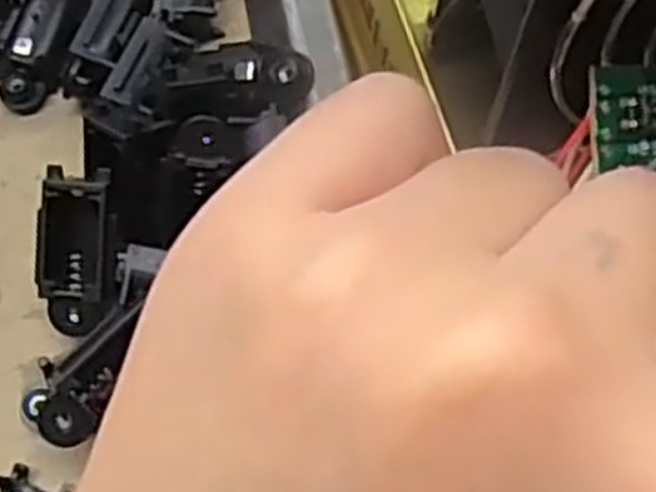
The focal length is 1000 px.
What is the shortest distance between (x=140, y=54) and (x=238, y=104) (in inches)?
1.18

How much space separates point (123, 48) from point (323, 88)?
0.051 metres

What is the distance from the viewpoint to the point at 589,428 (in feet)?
0.306

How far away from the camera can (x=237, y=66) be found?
0.751 feet

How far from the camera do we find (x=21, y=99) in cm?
24.6

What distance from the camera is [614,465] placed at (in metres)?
0.093

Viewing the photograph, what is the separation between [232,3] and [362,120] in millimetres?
143

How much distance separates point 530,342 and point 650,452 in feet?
0.046

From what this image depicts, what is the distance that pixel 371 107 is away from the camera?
0.131 meters

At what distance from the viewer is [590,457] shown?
93 mm

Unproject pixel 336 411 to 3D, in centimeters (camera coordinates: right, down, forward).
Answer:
(0.1, 1.6, 10.0)

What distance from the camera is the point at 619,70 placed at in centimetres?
14.6

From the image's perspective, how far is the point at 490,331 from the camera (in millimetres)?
95

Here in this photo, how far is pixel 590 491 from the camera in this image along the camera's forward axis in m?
0.093

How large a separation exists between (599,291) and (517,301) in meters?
0.012

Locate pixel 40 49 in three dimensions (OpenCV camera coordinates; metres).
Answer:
(-0.071, -0.049, 0.242)

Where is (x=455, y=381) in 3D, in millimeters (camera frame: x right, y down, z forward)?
(12, 12, 94)
